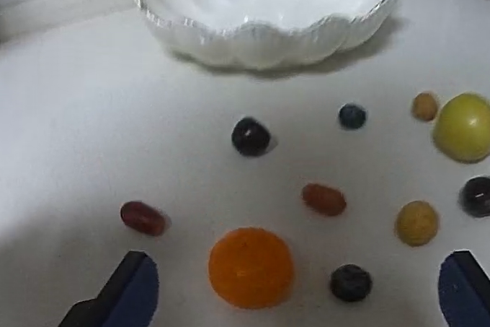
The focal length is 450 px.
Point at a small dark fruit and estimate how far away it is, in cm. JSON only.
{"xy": [481, 198], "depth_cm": 26.1}
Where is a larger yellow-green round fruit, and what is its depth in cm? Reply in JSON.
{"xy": [465, 133], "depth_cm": 29.4}
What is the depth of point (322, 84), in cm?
40.4
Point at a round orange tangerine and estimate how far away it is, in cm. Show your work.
Pixel: (249, 263)
Edges: (208, 268), (293, 268)
Size in the image = 293 - 208 = 85 px
Actual size: about 4.4 cm
Distance from the camera = focal length * actual size / size in the image = 450 * 4.4 / 85 = 23.3 cm
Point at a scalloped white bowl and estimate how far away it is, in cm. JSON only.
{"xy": [274, 6], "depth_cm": 53.7}
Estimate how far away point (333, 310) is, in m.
0.225
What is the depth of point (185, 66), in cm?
44.0
